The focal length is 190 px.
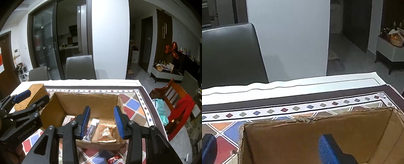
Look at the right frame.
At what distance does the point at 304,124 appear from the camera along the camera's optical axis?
0.239 m

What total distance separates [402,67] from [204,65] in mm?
2411

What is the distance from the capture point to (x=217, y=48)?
2.843 ft

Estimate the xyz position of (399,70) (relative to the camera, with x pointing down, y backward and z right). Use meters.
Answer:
(-0.176, -2.363, 1.380)

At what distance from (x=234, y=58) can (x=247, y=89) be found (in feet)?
1.335

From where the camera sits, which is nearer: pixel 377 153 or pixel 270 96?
pixel 377 153

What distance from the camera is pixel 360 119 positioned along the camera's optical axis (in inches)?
10.16

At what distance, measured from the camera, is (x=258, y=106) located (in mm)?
492

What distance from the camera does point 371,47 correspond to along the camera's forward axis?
8.646 feet

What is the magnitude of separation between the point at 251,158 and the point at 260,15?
1.117m

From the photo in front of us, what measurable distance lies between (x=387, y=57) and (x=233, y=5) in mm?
1916

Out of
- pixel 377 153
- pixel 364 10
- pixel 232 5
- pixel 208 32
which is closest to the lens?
pixel 377 153

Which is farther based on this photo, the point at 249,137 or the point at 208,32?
the point at 208,32

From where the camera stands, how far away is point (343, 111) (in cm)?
49.2

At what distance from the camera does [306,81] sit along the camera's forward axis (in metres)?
0.613

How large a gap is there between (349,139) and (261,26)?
112.5 centimetres

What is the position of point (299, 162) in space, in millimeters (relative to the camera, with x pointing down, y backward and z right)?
(131, -284, -2)

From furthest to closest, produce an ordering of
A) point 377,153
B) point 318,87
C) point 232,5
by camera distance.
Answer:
point 232,5
point 318,87
point 377,153

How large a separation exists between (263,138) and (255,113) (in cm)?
24.1

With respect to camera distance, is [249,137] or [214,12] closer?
[249,137]

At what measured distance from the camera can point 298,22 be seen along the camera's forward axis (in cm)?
129.0

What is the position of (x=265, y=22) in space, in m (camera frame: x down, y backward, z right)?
(-0.414, -1.223, -0.251)

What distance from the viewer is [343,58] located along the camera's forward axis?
259.6 centimetres
